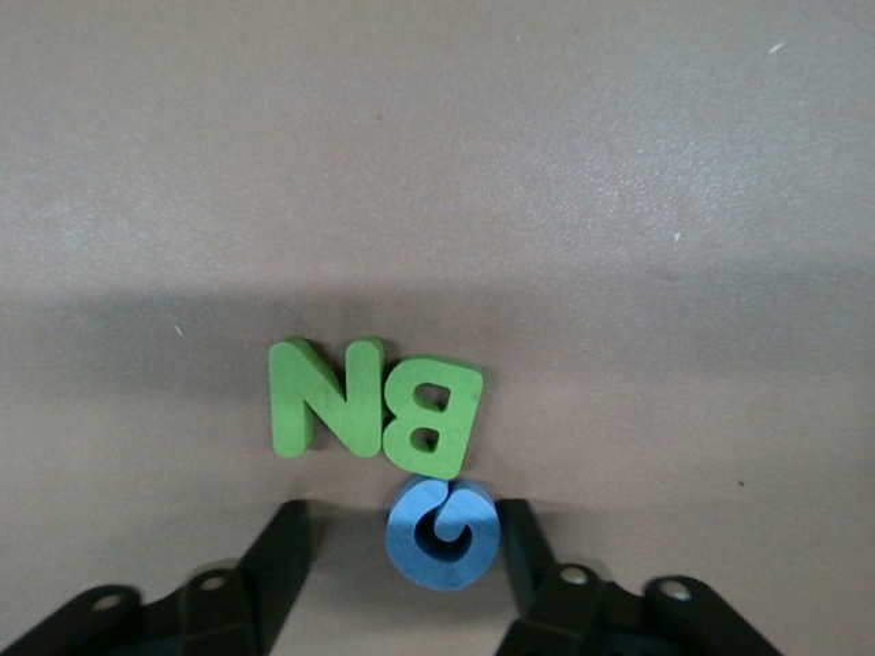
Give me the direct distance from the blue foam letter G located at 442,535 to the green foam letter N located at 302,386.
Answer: 2.2 inches
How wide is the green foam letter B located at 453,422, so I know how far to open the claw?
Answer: 0.9 inches
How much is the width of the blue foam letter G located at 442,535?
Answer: 1.2 inches
